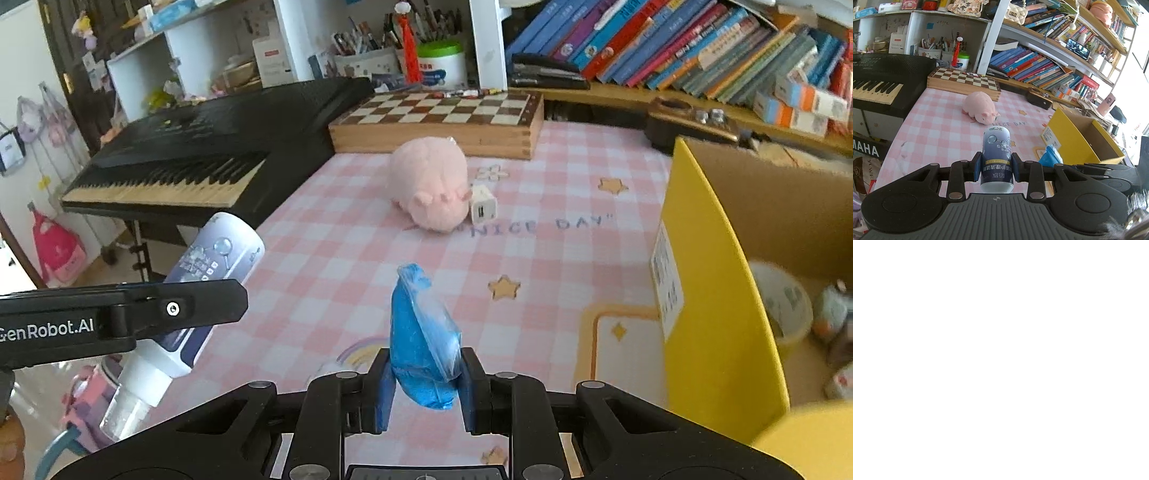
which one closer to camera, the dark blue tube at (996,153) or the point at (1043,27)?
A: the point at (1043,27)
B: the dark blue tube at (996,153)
B: the dark blue tube at (996,153)
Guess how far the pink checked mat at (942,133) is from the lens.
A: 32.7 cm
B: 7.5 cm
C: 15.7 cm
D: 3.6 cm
A: 32.7 cm
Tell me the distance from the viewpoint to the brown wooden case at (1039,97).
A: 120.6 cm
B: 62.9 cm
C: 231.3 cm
B: 62.9 cm
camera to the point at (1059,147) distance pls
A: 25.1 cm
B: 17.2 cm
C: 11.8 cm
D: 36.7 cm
D: 36.7 cm
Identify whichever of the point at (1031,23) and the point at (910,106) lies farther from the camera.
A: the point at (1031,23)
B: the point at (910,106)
A: the point at (1031,23)
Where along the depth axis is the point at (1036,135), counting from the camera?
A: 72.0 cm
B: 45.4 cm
B: 45.4 cm
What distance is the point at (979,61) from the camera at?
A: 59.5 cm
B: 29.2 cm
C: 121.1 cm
A: 59.5 cm
